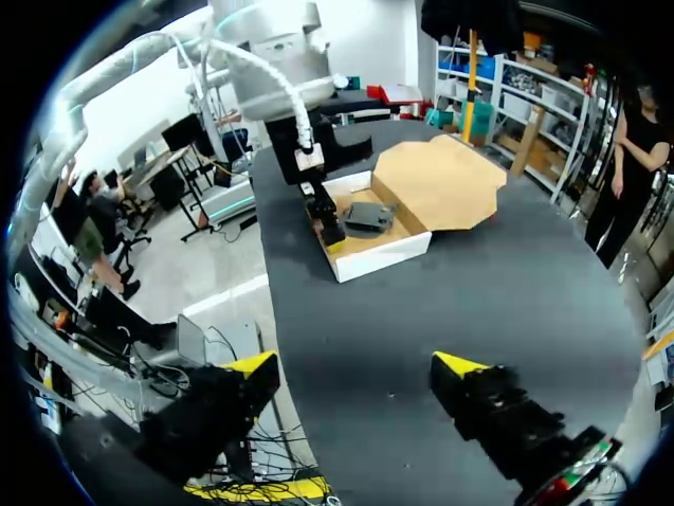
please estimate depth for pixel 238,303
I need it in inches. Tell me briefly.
Approximately 47.7 inches.
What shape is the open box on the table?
Rectangular
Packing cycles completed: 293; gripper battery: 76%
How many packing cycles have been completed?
293 packing cycles
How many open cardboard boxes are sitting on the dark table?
One
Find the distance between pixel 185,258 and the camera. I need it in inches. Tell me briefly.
Maybe 62.0 inches.
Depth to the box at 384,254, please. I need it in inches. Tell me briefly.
Roughly 11.4 inches from the viewpoint.
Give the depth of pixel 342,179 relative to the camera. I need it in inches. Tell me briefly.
Approximately 16.1 inches.
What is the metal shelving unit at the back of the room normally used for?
It is used for storing boxes, tools and other items.
